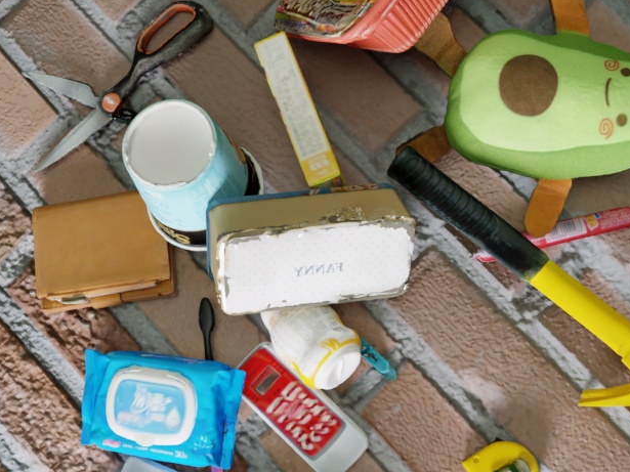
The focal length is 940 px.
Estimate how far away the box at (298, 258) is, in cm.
79.1
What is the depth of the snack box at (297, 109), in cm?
83.5
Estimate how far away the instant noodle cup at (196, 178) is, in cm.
80.4
